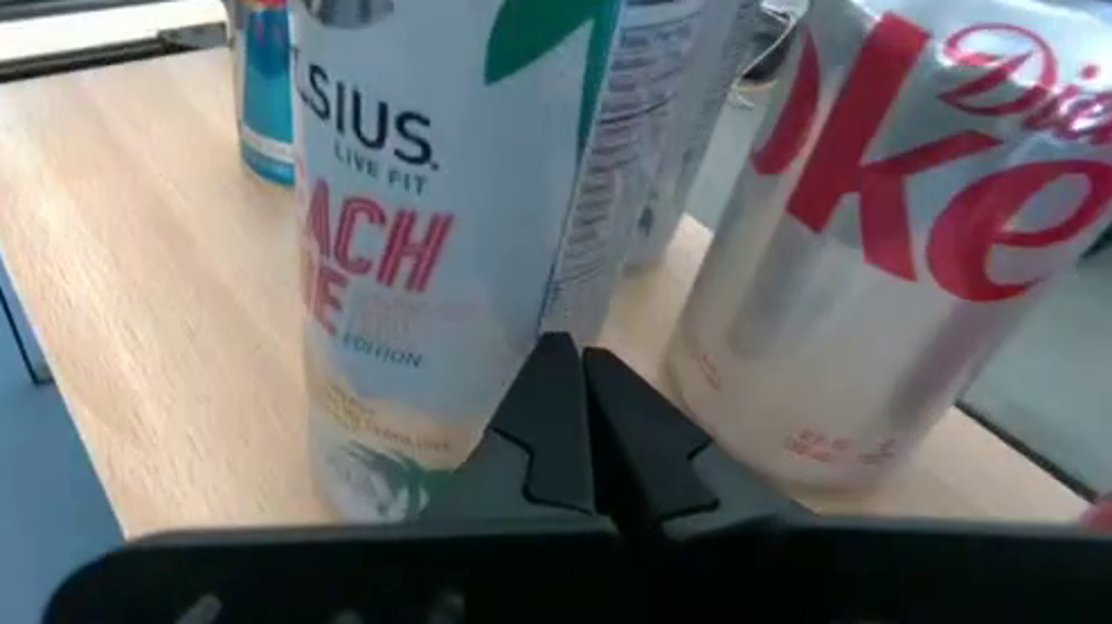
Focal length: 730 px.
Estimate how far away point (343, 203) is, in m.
0.095
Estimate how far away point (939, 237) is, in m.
0.126
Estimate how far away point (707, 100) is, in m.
0.199
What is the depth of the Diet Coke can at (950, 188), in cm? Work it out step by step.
Actual size ≈ 6.4 cm
Edges: (791, 51), (1057, 281)
Size in the image = √((1057 − 791)² + (281 − 51)²) = 352 px
Distance = focal length × actual size ÷ size in the image = 730 × 6.4 ÷ 352 = 13.3 cm
